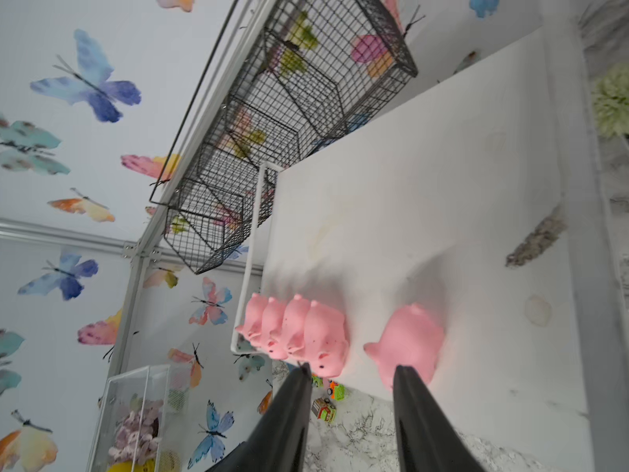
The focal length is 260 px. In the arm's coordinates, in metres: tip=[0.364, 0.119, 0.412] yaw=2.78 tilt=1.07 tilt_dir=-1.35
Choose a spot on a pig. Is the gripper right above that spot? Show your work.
Pig: at (412, 338)
Spot straight below the gripper: (442, 372)
Gap right in the picture ≈ -0.003 m
Gap up in the picture ≈ 0.015 m
Picture right, in the arm's axes = (cos(yaw), sin(yaw)) = (cos(2.78), sin(2.78)) = (-0.935, 0.354)
Picture up, in the arm's axes = (-sin(yaw), cos(yaw)) = (-0.354, -0.935)
Move = gap right × picture right + gap up × picture up = -0.003 × (-0.935, 0.354) + 0.015 × (-0.354, -0.935) = (-0.003, -0.015) m
New position = tip + move = (0.364, 0.119) + (-0.003, -0.015) = (0.361, 0.104) m
Length of the move = √((-0.003)² + (-0.015)²) = 0.015 m
Lined up (within 0.02 m)? 0.015 < 0.02, so yes
